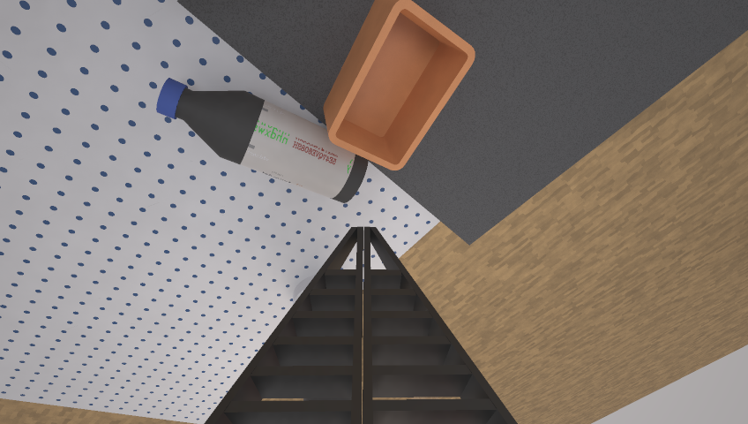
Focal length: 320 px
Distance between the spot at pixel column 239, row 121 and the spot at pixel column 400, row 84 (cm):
15.8cm
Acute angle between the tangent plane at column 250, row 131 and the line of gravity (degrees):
65°
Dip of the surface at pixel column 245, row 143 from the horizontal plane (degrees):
4°
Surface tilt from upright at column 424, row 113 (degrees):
0°
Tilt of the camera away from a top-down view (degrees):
38°
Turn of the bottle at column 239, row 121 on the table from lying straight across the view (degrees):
31°
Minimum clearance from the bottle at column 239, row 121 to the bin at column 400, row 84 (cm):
0.4cm
